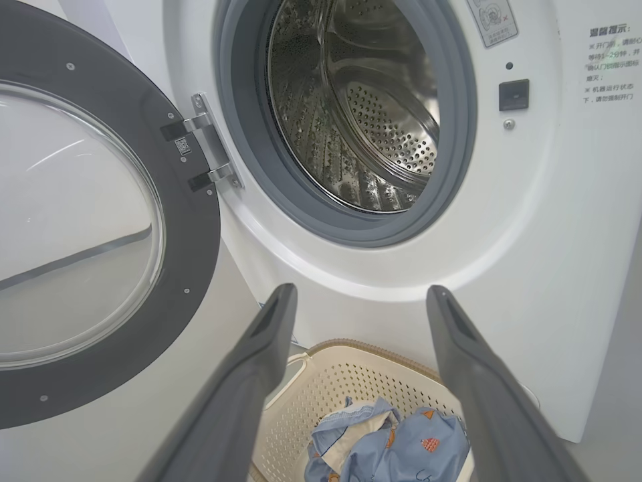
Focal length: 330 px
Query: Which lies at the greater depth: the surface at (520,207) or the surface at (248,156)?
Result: I think the surface at (248,156).
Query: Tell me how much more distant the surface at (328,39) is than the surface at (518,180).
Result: Just about 419 millimetres.
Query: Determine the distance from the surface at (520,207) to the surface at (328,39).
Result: About 588 millimetres, straight-line.
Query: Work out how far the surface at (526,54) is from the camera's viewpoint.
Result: Roughly 244 millimetres.
